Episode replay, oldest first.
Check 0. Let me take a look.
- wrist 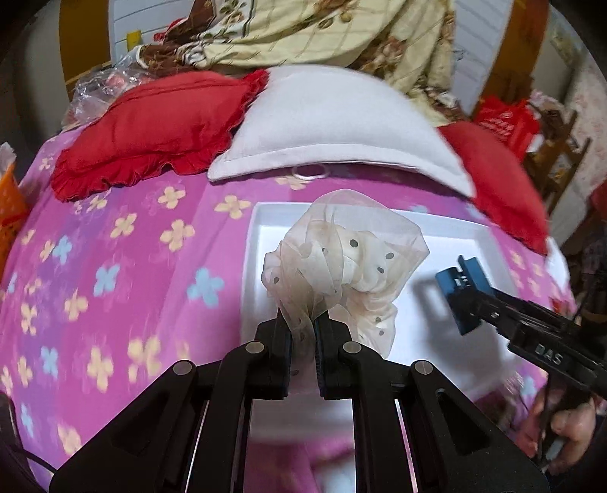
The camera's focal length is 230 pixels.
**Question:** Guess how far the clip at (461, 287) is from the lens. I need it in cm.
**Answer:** 16.8 cm

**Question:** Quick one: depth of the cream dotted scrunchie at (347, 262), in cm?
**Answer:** 10.4 cm

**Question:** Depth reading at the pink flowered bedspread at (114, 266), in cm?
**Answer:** 19.6 cm

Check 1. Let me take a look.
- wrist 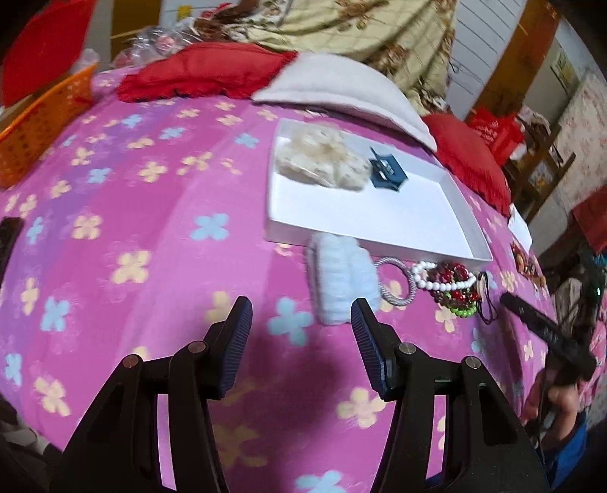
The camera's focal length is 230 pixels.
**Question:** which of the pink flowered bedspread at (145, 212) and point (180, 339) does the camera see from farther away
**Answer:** the pink flowered bedspread at (145, 212)

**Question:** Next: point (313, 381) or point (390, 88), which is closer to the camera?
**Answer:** point (313, 381)

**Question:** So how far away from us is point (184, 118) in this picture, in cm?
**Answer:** 31.8 cm

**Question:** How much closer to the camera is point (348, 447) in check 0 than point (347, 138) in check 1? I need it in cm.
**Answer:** 20.4 cm

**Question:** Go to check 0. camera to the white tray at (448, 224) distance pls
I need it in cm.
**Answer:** 26.9 cm

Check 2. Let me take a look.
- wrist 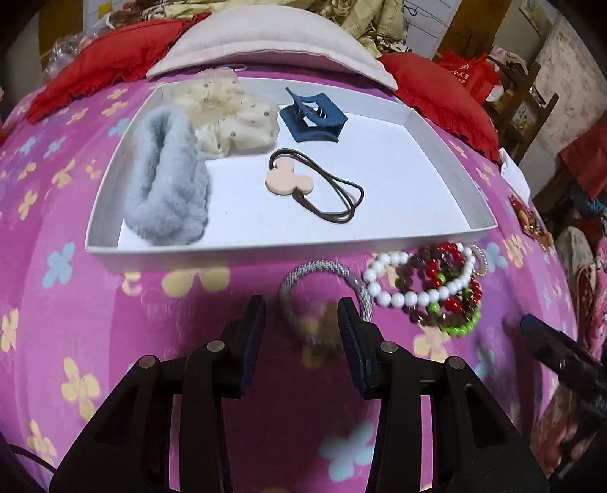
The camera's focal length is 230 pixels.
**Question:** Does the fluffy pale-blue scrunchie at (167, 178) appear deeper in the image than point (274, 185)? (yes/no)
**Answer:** no

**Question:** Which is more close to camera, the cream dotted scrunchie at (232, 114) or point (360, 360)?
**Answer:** point (360, 360)

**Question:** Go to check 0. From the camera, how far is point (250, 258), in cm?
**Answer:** 20.0 cm

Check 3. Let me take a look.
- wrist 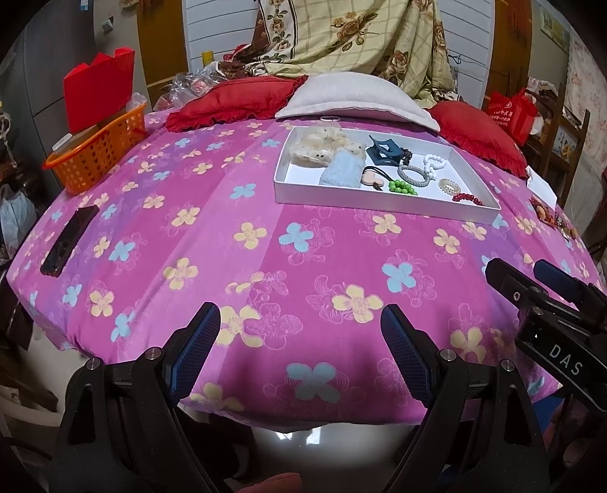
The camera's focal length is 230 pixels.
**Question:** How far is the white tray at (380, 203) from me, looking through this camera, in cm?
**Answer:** 27.8 cm

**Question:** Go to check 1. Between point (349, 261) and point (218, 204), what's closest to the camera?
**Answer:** point (349, 261)

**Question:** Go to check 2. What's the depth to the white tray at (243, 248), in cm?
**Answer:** 11.5 cm

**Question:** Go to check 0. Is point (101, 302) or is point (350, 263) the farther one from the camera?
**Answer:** point (101, 302)

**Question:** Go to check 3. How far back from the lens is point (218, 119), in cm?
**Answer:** 52.4 cm

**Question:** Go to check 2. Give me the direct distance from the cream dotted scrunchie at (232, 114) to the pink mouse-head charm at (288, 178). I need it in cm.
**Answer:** 7.6 cm

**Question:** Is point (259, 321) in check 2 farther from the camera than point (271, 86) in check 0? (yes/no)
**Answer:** no

